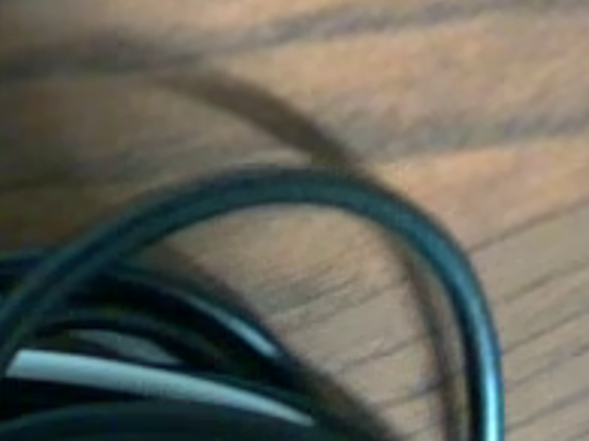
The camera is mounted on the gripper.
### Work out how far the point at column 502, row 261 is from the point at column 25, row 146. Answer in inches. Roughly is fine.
3 in

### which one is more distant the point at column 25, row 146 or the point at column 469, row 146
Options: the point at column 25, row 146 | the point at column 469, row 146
the point at column 469, row 146

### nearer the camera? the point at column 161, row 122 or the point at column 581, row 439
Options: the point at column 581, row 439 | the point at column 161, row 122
the point at column 161, row 122

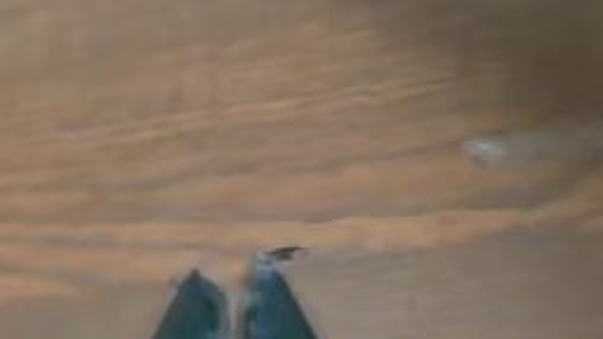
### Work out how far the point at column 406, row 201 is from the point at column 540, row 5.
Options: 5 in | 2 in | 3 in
5 in

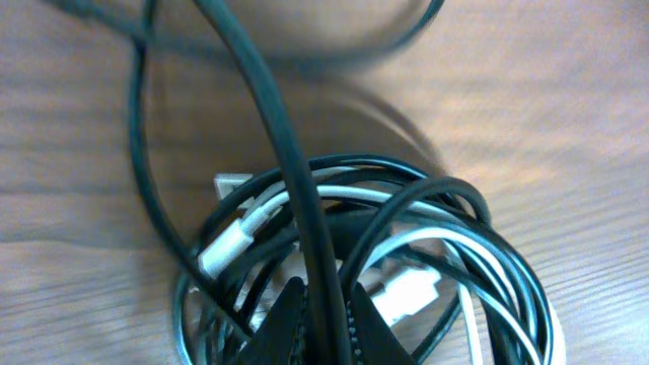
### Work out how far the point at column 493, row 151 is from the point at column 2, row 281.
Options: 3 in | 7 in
7 in

